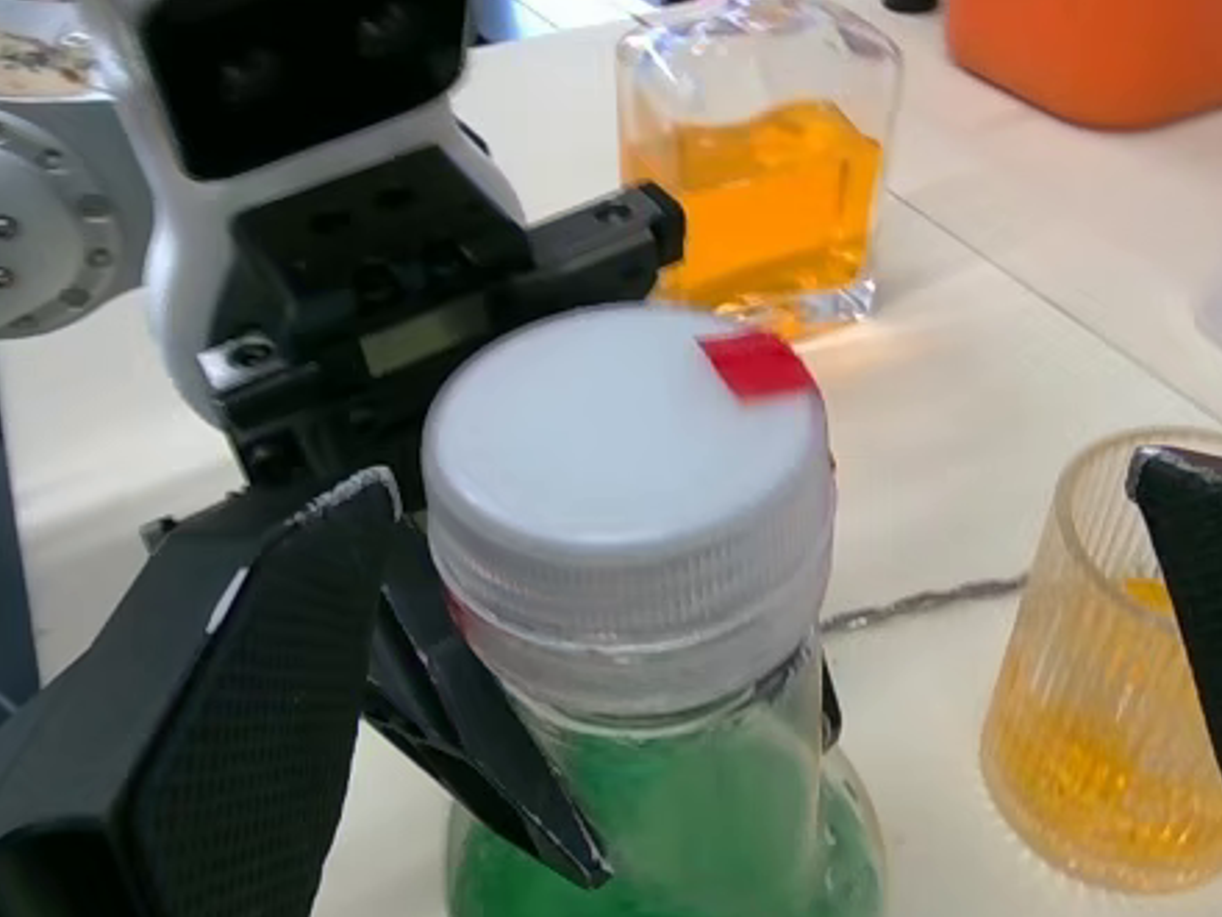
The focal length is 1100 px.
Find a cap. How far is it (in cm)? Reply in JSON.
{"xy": [626, 498], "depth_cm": 8.2}
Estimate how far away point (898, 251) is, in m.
0.496
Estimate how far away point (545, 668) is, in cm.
8.8
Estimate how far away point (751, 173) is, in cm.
39.1
